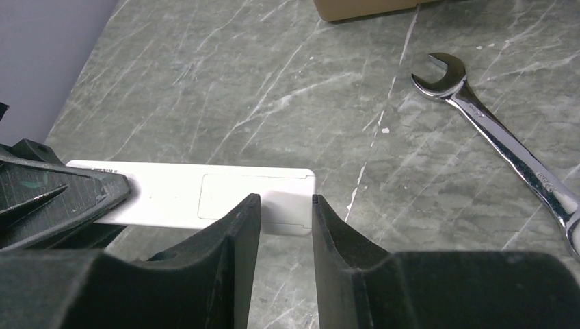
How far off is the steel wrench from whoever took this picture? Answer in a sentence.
The steel wrench lies at roughly 28.1 cm from the camera.
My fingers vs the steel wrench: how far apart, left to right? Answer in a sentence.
With respect to the gripper tips, the lateral displacement of the steel wrench is 15.3 cm right.
